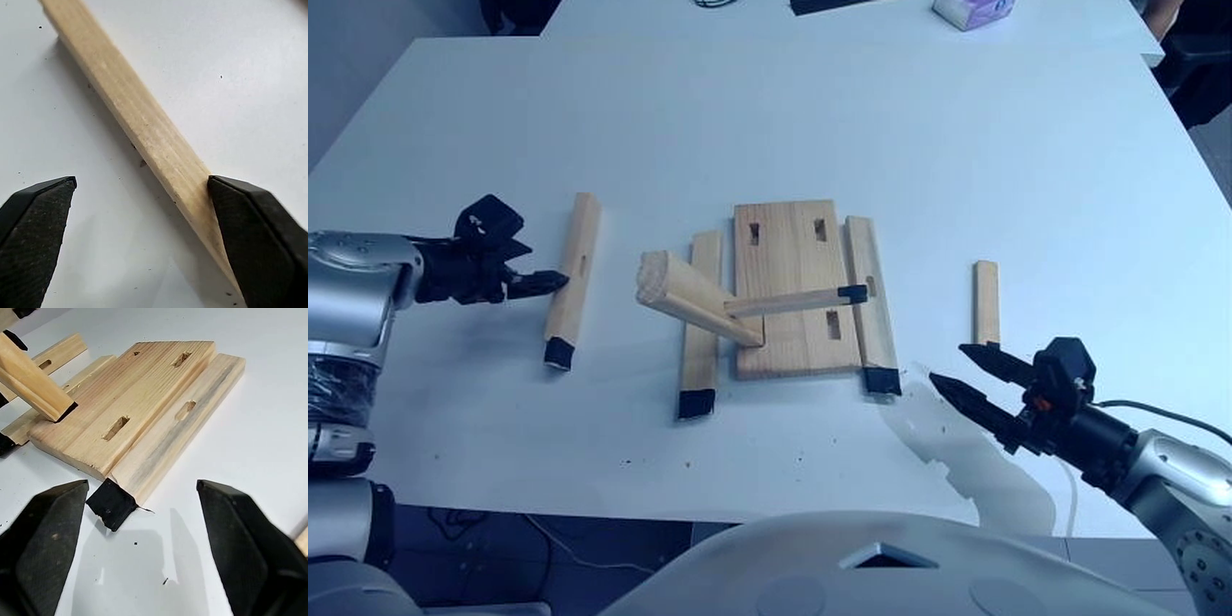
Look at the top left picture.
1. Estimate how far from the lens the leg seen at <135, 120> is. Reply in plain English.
Maybe 4.3 in.
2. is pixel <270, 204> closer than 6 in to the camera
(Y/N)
Y
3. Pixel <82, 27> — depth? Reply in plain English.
Looks like 4.9 in.
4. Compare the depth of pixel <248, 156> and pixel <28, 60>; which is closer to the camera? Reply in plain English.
pixel <248, 156>
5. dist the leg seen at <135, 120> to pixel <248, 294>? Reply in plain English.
Close to 3.4 in.
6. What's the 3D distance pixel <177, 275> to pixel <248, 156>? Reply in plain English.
Roughly 3.0 in in a straight line.
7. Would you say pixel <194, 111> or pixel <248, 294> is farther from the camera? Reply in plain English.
That's pixel <194, 111>.
